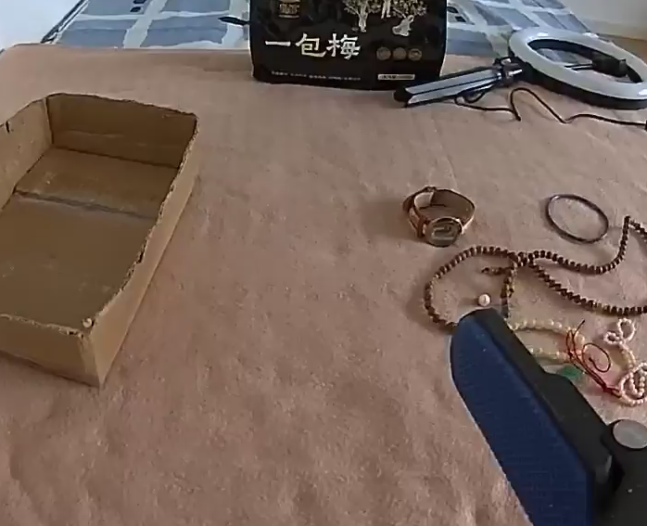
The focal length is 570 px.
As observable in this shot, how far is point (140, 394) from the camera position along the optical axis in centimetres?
35.1

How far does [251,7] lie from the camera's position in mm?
609

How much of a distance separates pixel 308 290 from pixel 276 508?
172 millimetres

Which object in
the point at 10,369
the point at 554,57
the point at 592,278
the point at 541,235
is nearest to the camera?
the point at 10,369

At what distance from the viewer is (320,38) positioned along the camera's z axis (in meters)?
0.631

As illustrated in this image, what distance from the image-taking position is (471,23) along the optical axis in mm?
932

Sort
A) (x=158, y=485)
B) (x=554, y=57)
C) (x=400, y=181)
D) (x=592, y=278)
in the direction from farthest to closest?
(x=554, y=57), (x=400, y=181), (x=592, y=278), (x=158, y=485)

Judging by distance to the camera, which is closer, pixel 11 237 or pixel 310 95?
pixel 11 237

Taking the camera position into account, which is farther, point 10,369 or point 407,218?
point 407,218

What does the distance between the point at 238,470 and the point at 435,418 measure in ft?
0.416

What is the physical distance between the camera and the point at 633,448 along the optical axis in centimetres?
8.0

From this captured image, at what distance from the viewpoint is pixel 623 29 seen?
183.9 centimetres

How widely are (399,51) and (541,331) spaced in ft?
1.256

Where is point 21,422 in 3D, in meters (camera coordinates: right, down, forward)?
(-0.184, 0.110, 0.320)

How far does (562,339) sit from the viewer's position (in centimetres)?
41.6

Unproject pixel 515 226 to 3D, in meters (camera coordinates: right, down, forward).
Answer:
(0.178, -0.027, 0.509)

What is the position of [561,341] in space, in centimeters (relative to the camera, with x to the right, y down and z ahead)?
(18.4, 6.6, 41.3)

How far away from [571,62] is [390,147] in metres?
0.462

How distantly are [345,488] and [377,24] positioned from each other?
1.668 feet

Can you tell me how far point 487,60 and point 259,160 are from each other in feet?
1.364

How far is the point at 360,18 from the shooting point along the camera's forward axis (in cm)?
62.0

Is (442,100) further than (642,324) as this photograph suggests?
Yes

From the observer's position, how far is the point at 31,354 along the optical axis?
1.081ft
